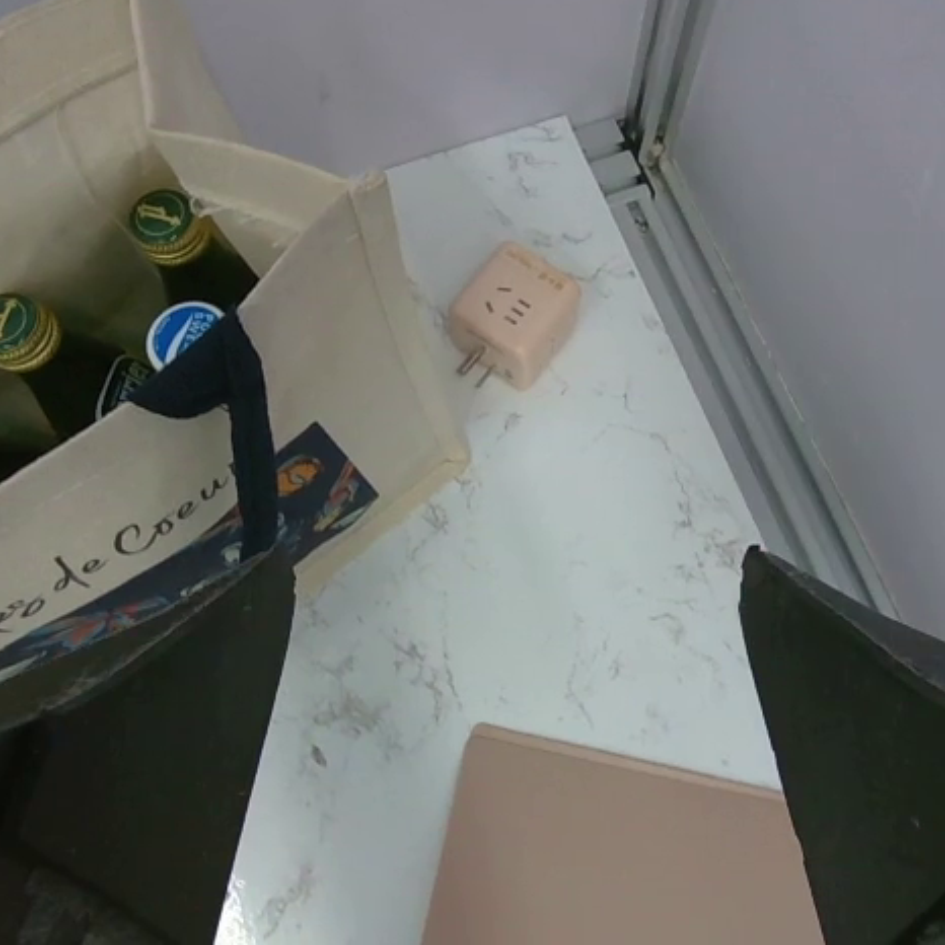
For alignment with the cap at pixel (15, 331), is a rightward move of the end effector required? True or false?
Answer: false
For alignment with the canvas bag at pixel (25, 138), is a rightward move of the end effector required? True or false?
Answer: false
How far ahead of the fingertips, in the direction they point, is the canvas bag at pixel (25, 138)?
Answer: 18 centimeters
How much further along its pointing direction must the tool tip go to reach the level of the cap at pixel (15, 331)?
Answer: 15 centimeters
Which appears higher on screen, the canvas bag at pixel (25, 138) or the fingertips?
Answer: the canvas bag at pixel (25, 138)
